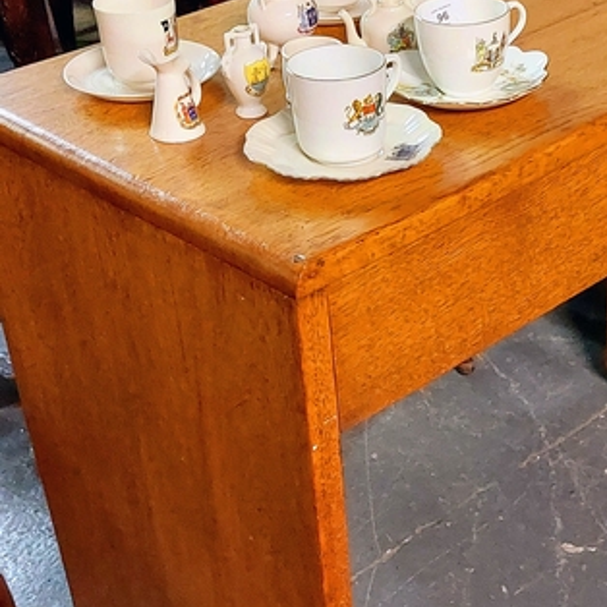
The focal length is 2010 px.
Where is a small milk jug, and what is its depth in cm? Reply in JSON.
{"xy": [174, 99], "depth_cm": 150.6}
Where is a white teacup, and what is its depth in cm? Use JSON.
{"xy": [341, 101], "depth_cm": 142.4}
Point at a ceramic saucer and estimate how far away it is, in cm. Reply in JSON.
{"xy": [302, 167], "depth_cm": 145.5}
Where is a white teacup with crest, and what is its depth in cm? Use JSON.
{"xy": [466, 39], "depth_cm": 153.2}
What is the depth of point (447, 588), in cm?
211.8
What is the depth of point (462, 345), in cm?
151.7
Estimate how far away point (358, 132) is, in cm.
144.7
